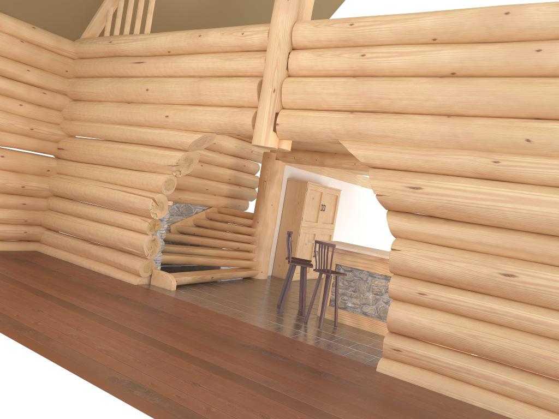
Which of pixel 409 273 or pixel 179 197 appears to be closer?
pixel 409 273

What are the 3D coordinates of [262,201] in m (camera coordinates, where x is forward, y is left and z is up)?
(11.09, 0.38, 0.19)

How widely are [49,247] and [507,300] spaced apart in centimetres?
857

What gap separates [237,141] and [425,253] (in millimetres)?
7079

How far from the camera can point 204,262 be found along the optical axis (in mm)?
9841

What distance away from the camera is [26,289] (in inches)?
271

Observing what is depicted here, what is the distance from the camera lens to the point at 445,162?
225 inches

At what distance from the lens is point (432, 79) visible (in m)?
5.90

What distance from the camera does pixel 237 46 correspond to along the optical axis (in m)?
7.68

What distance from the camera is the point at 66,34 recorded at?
32.2ft

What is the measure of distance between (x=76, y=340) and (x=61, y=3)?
276 inches

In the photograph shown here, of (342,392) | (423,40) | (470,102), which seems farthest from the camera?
(423,40)

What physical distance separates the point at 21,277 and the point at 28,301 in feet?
4.70

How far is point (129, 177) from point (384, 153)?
16.0ft

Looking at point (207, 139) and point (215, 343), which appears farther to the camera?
point (207, 139)

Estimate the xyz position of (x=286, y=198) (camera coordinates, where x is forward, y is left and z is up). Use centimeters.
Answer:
(1180, -17, 26)

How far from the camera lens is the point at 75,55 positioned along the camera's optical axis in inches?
394

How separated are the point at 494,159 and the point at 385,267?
282 cm

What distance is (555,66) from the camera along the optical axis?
5.24m

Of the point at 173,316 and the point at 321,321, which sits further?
the point at 321,321

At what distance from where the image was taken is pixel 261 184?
11.1m

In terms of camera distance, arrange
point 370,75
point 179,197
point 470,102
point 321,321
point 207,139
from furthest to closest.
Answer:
point 179,197 → point 207,139 → point 321,321 → point 370,75 → point 470,102

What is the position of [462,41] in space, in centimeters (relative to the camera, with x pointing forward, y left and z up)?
(586, -222, 203)
